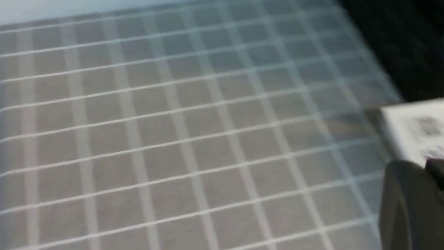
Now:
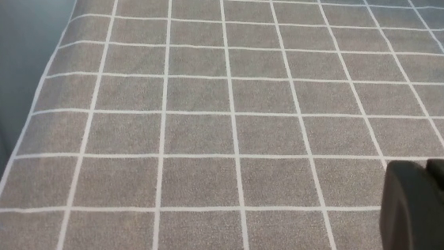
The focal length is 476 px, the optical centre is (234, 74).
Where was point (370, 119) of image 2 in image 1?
[260, 202]
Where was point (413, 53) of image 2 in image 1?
[292, 119]
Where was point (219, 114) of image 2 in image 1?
[140, 226]
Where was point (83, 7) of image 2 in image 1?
[0, 129]
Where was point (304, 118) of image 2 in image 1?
[208, 214]
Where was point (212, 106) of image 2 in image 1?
[132, 220]
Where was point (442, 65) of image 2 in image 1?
[314, 127]
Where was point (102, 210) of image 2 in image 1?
out of view
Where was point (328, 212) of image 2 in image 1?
out of view
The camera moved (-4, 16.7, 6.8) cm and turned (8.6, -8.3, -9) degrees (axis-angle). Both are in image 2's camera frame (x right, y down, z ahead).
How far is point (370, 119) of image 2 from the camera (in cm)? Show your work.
Same point in image 1: (260, 202)
Lens distortion: small
Without the rotation = (260, 202) rotated by (-8.6, 8.3, 9) degrees = (306, 293)
Disparity in y = 293 - 119 = 174 px
Pixels from centre = 293 - 74 = 219 px
Depth = (focal length × move down - pixels from centre × move ahead) / disparity = (476 × 16.7 - 219 × 6.8) / 174 = (7949.2 - 1489.2) / 174 = 6460 / 174 = 37.1 cm
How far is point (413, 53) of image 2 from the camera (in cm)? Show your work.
Same point in image 1: (292, 119)
Lens distortion: small
Without the rotation = (292, 119) rotated by (-8.6, 8.3, 9) degrees = (352, 210)
Disparity in y = 210 - 53 = 157 px
Pixels from centre = 210 - 74 = 136 px
Depth = (focal length × move down - pixels from centre × move ahead) / disparity = (476 × 16.7 - 136 × 6.8) / 157 = (7949.2 - 924.8) / 157 = 7024.4 / 157 = 44.7 cm
